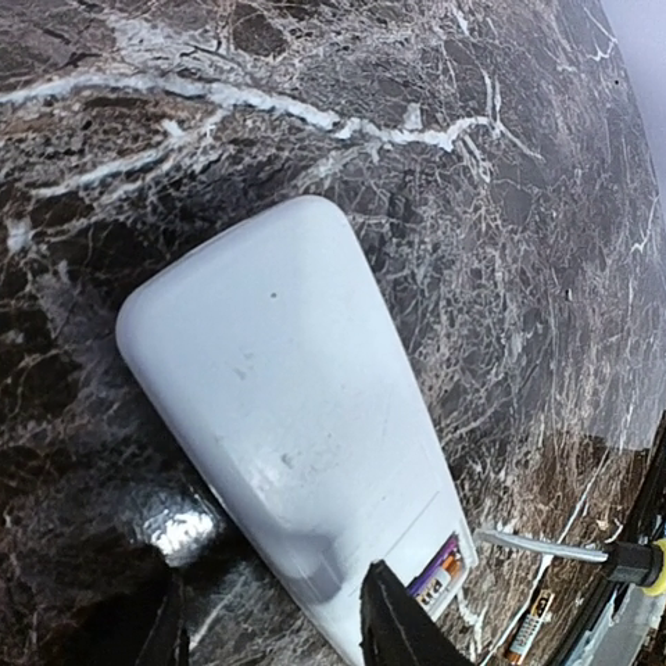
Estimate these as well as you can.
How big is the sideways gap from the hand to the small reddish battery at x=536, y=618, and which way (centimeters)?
It's 14.1 cm to the right.
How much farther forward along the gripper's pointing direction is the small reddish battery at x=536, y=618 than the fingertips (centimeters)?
Something like 5.3 cm.
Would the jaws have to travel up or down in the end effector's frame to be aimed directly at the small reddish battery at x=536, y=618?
Shift down.
